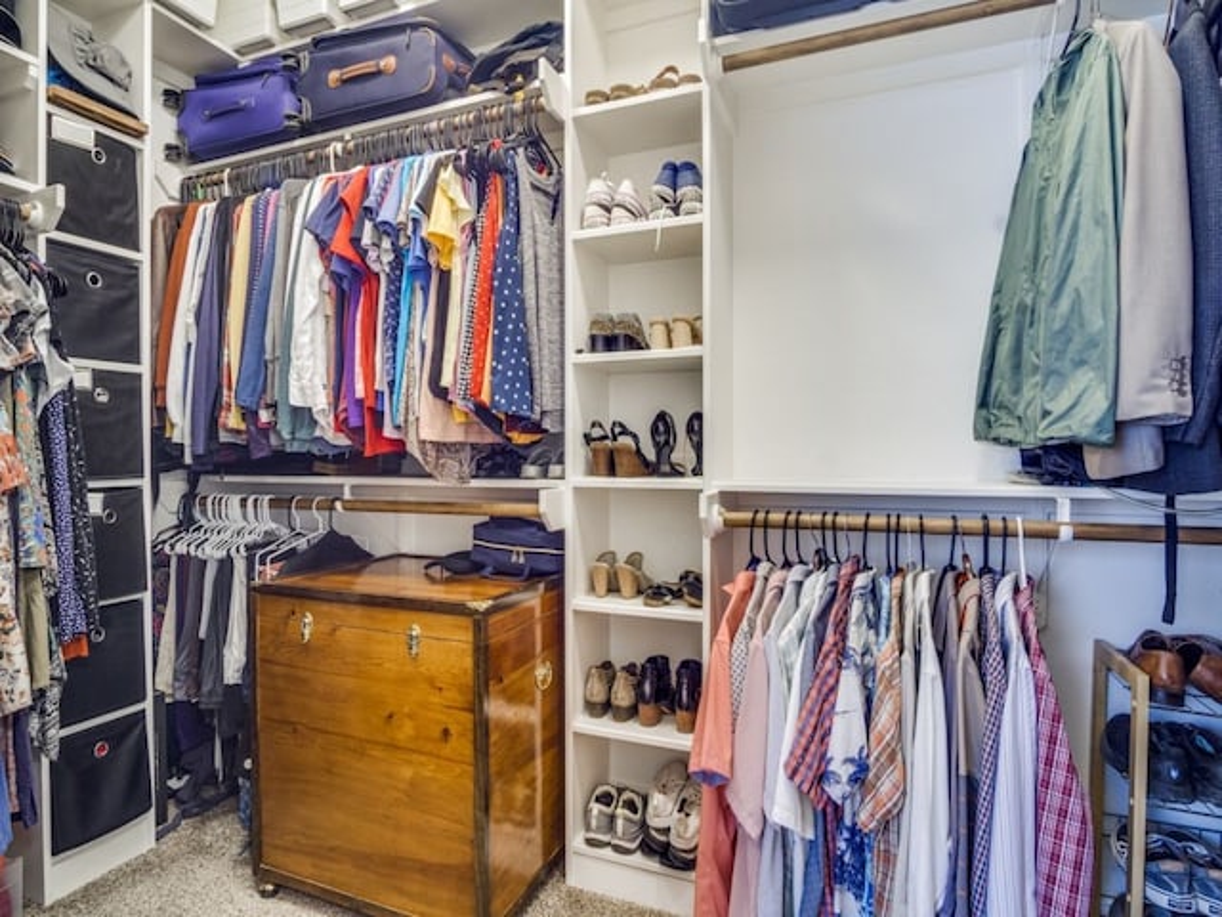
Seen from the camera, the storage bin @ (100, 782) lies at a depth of 197.9 centimetres.
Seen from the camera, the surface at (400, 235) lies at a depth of 188.2 centimetres.
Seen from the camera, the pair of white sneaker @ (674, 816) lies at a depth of 187.1 centimetres.
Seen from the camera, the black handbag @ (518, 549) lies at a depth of 197.1 centimetres.
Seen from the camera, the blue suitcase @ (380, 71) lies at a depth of 208.3 centimetres.
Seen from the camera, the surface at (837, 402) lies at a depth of 195.1 centimetres.
